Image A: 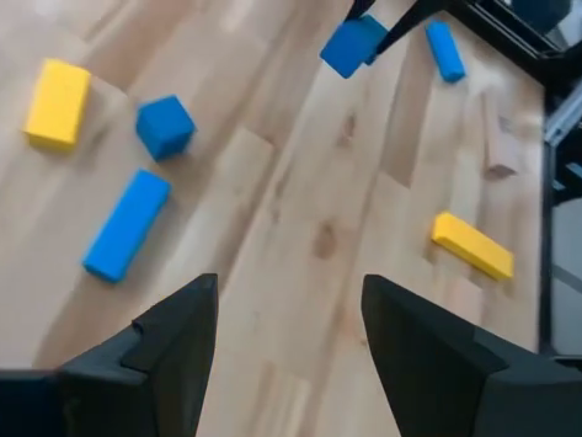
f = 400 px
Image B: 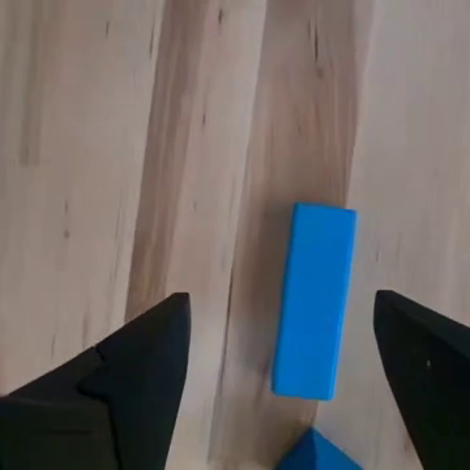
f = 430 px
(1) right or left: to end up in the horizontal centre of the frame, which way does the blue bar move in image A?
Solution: right
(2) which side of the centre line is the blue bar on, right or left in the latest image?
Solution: right
